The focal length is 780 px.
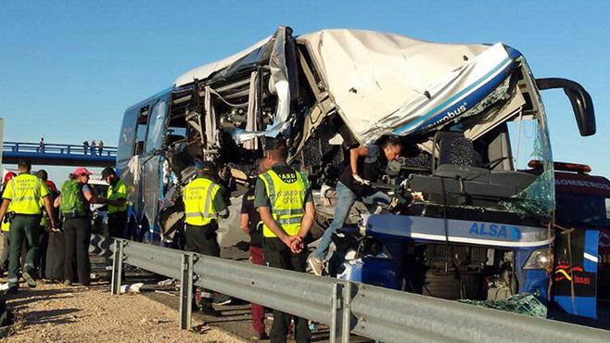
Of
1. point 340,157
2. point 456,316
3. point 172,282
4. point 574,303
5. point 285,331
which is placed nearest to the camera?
point 456,316

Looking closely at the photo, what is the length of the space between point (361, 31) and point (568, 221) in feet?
15.2

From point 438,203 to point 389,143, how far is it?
3.29 ft

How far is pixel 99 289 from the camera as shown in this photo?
10.9m

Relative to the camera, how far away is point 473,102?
26.0ft

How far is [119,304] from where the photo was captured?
9346 mm

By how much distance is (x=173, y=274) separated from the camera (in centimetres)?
832

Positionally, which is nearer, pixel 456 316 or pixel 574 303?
pixel 456 316

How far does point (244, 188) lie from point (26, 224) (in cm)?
306

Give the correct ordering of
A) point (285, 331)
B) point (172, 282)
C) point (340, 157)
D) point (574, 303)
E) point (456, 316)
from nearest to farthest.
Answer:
point (456, 316) → point (285, 331) → point (574, 303) → point (340, 157) → point (172, 282)

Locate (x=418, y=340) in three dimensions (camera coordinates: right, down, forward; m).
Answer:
(0.69, 1.03, 4.73)

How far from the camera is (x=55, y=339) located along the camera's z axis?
7034mm

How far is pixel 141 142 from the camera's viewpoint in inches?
540

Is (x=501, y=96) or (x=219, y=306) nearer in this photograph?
(x=501, y=96)

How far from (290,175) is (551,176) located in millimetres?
2617

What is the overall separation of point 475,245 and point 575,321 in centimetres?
162

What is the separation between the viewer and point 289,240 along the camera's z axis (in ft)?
21.5

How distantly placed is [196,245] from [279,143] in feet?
8.54

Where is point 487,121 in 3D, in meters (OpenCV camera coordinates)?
(1.95, -0.53, 8.35)

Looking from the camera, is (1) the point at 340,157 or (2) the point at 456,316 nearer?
(2) the point at 456,316

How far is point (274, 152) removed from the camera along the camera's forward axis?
6.70 meters

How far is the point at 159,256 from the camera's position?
8.81 m

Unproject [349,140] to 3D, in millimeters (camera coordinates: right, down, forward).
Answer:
(517, -365, 9140)
